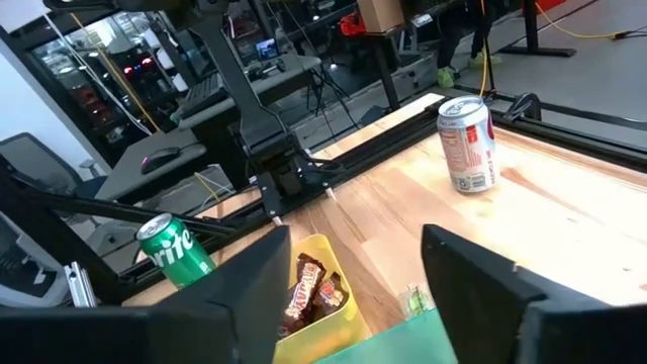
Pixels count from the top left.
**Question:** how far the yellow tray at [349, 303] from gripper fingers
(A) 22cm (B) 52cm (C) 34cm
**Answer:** A

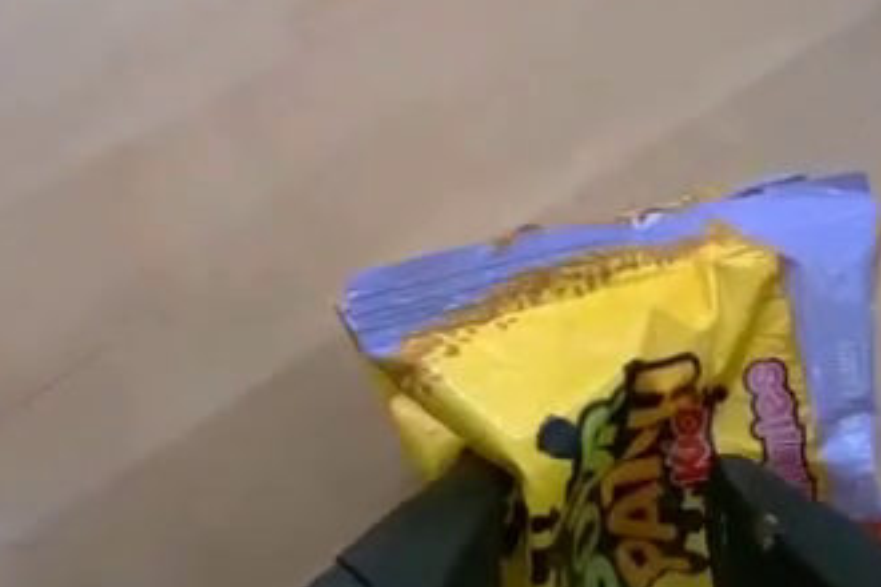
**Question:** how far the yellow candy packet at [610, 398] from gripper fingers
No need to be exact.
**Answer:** 2cm

